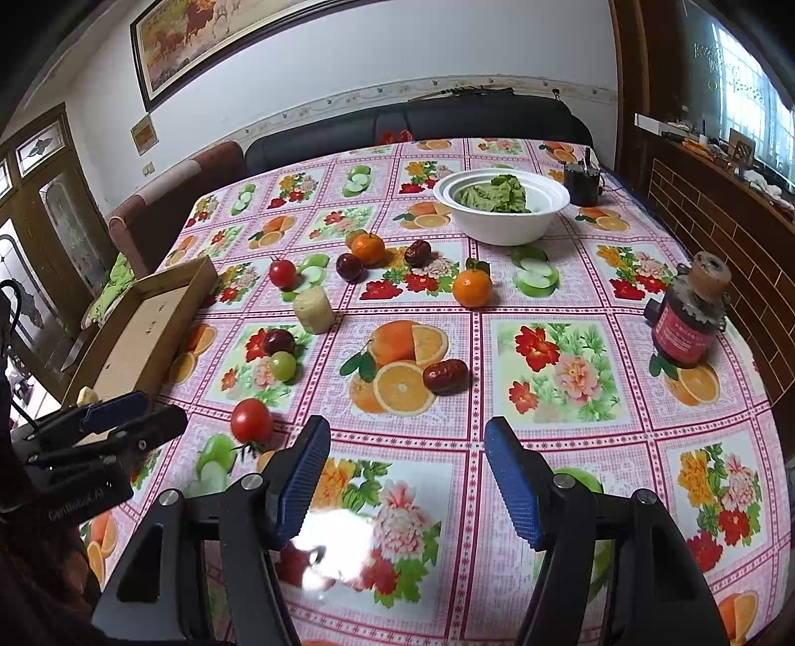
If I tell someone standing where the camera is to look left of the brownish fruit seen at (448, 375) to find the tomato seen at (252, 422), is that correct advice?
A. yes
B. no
A.
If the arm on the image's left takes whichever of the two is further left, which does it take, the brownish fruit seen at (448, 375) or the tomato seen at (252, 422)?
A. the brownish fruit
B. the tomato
B.
